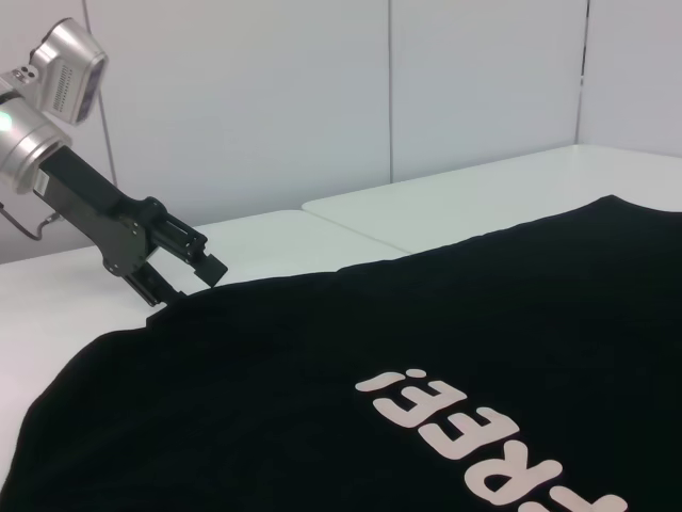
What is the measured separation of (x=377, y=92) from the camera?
94.9 cm

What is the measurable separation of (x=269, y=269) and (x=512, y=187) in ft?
1.41

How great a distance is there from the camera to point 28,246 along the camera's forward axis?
0.77 meters

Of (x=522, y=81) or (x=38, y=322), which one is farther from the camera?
(x=522, y=81)

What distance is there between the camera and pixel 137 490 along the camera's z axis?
0.33 metres

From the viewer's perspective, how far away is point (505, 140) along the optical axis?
1.11 meters

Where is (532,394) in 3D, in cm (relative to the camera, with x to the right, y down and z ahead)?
(11.5, 8.5, 40.4)

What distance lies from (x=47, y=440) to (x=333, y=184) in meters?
0.63

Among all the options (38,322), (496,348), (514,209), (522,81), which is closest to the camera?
(496,348)

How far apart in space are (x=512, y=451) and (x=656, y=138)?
0.89 metres

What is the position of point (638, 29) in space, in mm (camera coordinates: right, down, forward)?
(469, -368, 1052)

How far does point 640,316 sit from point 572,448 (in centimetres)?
19.6

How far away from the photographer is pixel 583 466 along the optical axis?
0.34 meters

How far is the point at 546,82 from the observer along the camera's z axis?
111.4 centimetres

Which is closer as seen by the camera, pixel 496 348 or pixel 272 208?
pixel 496 348

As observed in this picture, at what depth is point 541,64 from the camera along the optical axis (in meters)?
1.10

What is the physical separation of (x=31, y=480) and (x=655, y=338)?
41.2 centimetres

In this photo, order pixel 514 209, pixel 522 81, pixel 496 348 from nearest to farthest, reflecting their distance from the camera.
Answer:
pixel 496 348 < pixel 514 209 < pixel 522 81

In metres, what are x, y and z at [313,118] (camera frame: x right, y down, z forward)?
(-0.048, -0.194, 0.908)

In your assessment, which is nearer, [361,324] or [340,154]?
[361,324]

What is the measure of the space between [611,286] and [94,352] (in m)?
0.42

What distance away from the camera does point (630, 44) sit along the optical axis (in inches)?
42.11

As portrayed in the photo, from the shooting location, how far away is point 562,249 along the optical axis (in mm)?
659
